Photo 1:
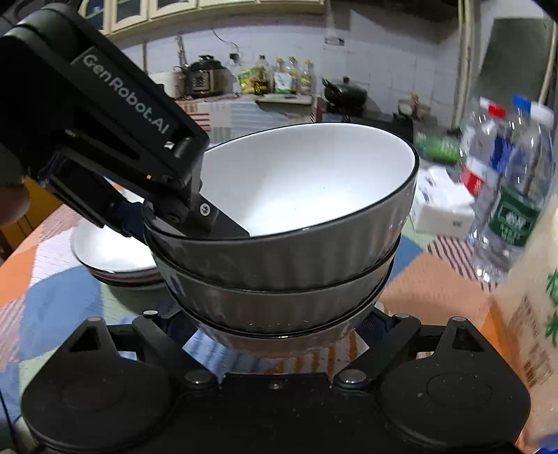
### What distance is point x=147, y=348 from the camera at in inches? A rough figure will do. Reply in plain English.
Looks like 3 inches.

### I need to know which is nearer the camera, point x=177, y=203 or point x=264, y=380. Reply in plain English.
Point x=264, y=380 is the nearer one.

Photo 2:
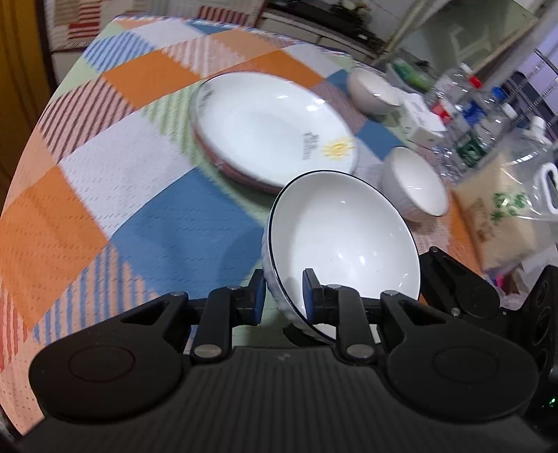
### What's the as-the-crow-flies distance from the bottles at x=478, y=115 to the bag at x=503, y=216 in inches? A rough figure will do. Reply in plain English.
Around 9 inches.

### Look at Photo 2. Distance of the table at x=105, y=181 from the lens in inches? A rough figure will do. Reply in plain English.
Estimated at 9 inches.

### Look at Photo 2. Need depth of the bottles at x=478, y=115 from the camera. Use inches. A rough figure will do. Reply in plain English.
16 inches from the camera.

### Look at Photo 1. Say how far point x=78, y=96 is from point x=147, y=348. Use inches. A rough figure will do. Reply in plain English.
Just about 3 inches.

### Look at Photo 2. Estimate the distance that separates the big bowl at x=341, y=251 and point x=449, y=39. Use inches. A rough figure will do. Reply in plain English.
roughly 90 inches

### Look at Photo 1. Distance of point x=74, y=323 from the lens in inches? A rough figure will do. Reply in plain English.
Around 8 inches.

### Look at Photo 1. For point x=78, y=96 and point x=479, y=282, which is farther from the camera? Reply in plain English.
point x=479, y=282

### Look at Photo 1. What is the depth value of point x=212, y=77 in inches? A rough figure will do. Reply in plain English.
Depth: 52 inches.

